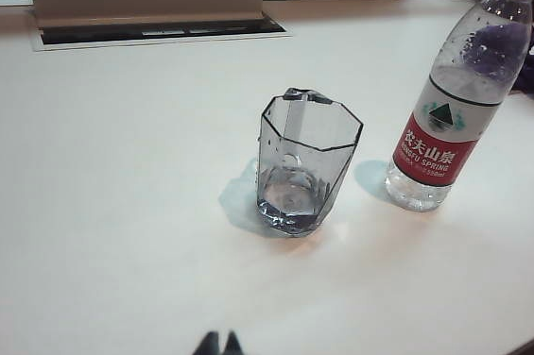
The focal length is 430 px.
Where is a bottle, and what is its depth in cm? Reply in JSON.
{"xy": [459, 100], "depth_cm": 35.1}
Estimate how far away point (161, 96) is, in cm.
52.3
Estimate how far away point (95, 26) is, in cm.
64.1
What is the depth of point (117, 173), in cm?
41.0
